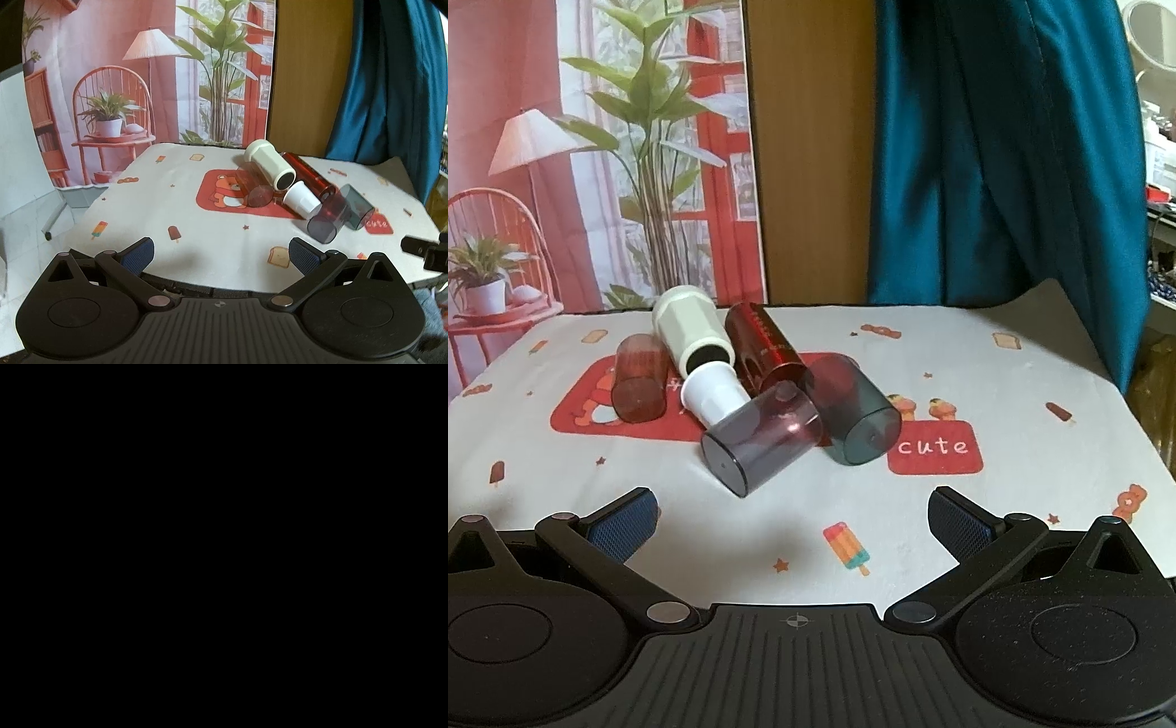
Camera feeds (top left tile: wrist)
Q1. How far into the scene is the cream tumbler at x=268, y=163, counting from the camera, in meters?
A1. Looks like 0.508 m.

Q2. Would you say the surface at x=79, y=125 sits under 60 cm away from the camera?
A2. No.

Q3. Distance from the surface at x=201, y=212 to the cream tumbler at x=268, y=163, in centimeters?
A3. 20.5 cm

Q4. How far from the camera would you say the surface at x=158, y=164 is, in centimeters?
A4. About 62.3 cm.

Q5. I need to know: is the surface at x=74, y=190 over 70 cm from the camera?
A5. Yes.

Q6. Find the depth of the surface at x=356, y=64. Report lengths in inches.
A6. Somewhere near 18.6 in.

